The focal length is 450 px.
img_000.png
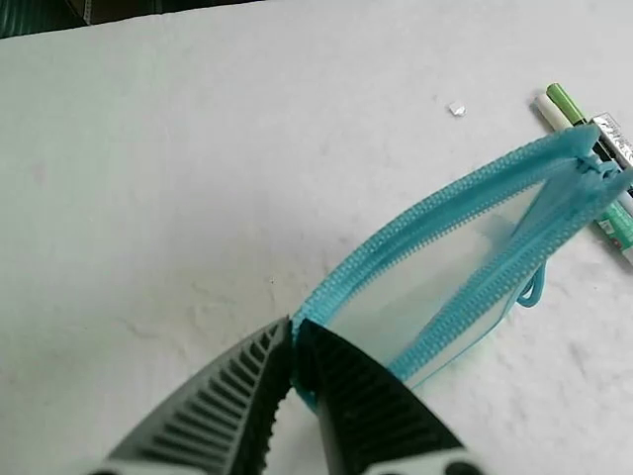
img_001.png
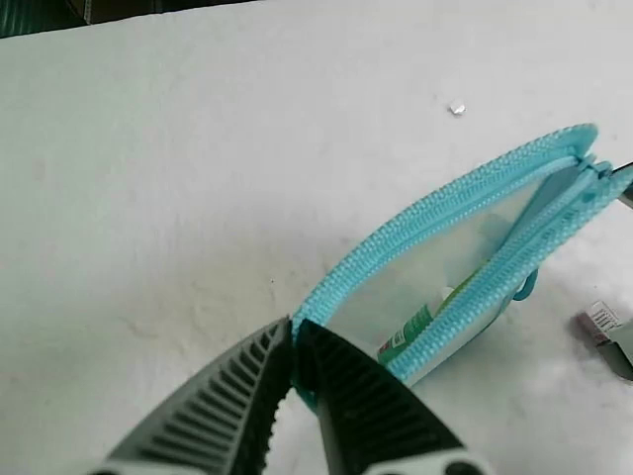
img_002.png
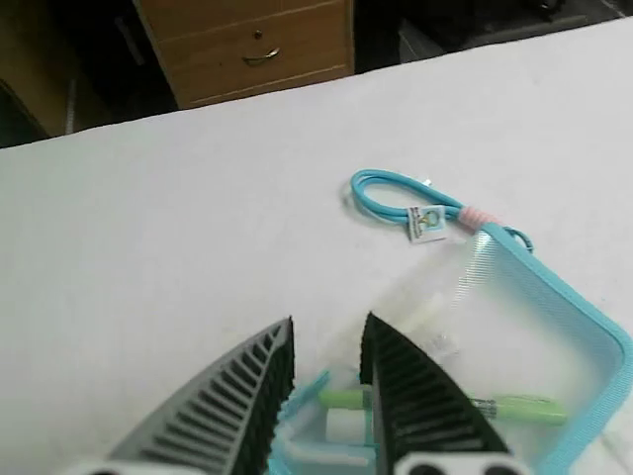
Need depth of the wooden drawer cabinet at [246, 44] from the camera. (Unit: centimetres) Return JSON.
{"value_cm": 125.6}
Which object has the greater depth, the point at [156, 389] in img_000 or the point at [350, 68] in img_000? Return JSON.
{"value": "point at [350, 68] in img_000"}
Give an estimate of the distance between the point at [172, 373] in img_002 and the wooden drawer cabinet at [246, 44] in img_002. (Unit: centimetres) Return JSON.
{"value_cm": 115.6}
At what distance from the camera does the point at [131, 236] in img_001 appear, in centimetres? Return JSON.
{"value_cm": 33.7}
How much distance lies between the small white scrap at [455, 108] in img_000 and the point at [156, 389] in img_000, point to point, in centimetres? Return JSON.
{"value_cm": 30.5}
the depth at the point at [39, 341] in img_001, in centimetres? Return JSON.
{"value_cm": 31.6}
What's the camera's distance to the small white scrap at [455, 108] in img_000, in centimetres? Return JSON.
{"value_cm": 35.8}
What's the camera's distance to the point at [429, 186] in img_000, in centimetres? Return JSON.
{"value_cm": 33.9}
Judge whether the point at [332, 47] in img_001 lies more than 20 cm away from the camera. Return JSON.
{"value": true}
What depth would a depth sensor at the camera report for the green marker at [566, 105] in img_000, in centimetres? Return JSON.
{"value_cm": 33.2}
